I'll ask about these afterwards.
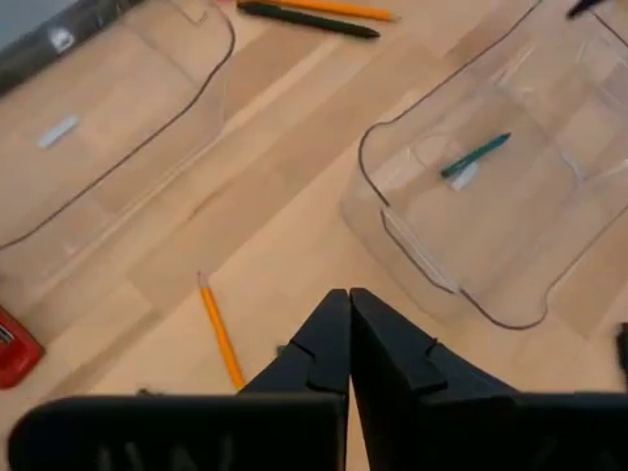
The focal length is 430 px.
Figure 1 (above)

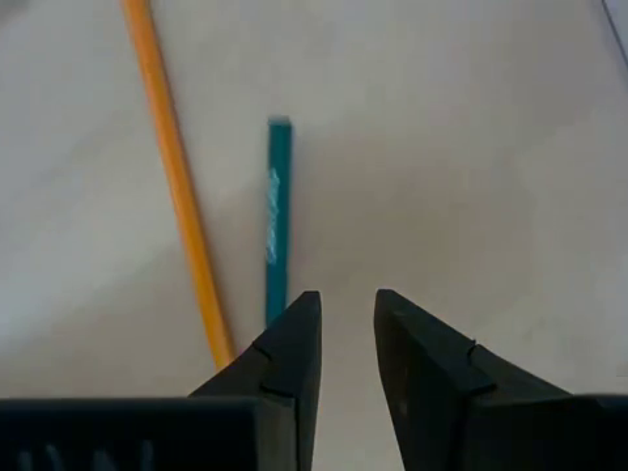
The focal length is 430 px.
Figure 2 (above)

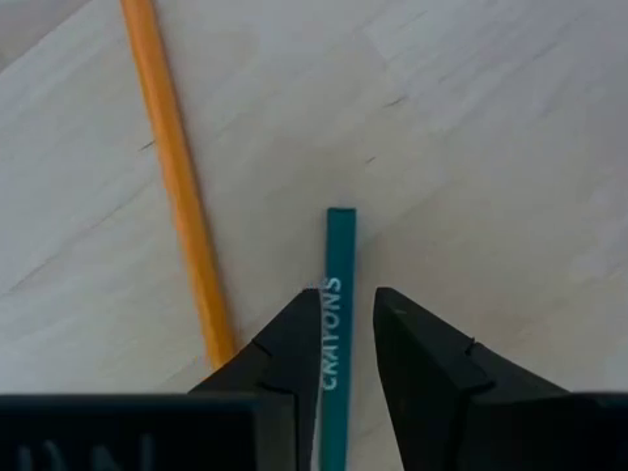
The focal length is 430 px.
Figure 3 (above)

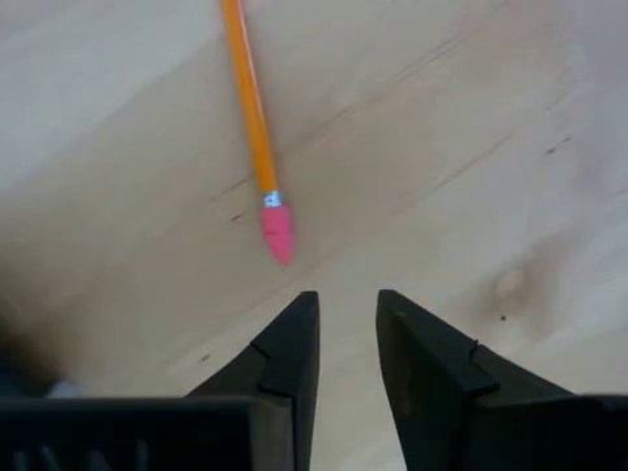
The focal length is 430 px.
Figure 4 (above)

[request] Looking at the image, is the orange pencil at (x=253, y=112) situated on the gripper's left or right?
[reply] left
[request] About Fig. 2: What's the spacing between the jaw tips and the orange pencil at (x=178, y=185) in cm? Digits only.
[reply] 8.1
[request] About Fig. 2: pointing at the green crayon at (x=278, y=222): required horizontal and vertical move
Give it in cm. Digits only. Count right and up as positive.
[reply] (-2.1, 0.8)
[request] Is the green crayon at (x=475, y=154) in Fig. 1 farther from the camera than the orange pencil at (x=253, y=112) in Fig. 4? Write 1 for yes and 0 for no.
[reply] 1
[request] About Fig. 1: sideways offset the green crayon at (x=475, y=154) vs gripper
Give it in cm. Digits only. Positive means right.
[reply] 15.6
